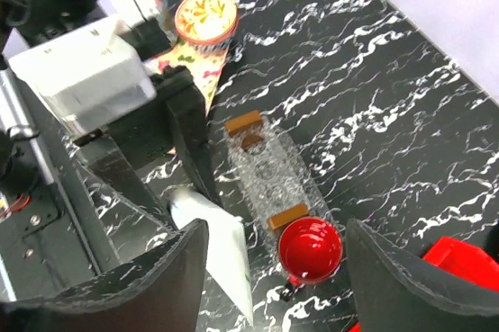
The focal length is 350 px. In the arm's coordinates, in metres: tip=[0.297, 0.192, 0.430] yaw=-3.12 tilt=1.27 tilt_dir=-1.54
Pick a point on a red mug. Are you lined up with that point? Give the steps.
Red mug: pixel (310, 246)
Spot straight below the gripper: (291, 303)
Error right in the picture: about 0.030 m
Error up in the picture: about 0.074 m
Picture right, in the arm's axes = (cos(yaw), sin(yaw)) = (cos(-3.12), sin(-3.12)) = (-1.000, -0.022)
Picture up, in the arm's axes = (-sin(yaw), cos(yaw)) = (0.022, -1.000)
Move = error right * picture right + error up * picture up = 0.030 * (-1.000, -0.022) + 0.074 * (0.022, -1.000) = (-0.028, -0.075) m
New position = tip + move = (0.297, 0.192) + (-0.028, -0.075) = (0.269, 0.117) m
Distance to move = sqrt((-0.028)^2 + (-0.075)^2) = 0.080 m
Lined up (within 0.02 m)? 0.080 >= 0.02, so no
